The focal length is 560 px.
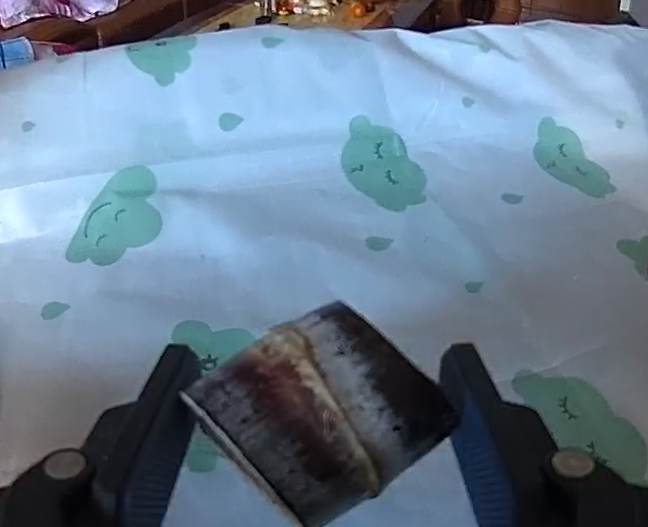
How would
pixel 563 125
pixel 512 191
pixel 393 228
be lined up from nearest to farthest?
pixel 393 228 → pixel 512 191 → pixel 563 125

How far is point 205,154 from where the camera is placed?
29.6 centimetres

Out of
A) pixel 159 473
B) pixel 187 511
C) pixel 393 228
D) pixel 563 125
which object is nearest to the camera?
pixel 159 473

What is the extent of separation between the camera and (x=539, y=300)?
22.6cm

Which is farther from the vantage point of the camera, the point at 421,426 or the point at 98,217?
the point at 98,217

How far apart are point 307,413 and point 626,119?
34.4cm

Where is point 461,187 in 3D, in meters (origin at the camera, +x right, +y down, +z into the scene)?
(0.076, -0.041, 0.297)

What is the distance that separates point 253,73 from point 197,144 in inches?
2.14

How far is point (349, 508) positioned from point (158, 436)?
0.116 feet

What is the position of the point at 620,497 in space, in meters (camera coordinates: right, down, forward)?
(0.044, 0.036, 0.069)

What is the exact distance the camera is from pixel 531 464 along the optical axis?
80 mm

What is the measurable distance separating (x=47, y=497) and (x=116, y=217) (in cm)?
21.9

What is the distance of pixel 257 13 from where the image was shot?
5.759 ft

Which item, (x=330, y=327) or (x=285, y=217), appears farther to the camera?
(x=285, y=217)

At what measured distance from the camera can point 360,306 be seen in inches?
8.96

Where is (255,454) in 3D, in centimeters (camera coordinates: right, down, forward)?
(-1.1, 3.1, 8.6)

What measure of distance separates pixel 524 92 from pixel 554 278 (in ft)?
0.49

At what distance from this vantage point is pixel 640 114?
0.34 metres

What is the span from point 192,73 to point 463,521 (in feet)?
0.88

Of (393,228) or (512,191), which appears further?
(512,191)

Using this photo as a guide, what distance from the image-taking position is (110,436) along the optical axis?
0.09m

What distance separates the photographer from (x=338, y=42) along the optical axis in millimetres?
320

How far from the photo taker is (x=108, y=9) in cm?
218.5
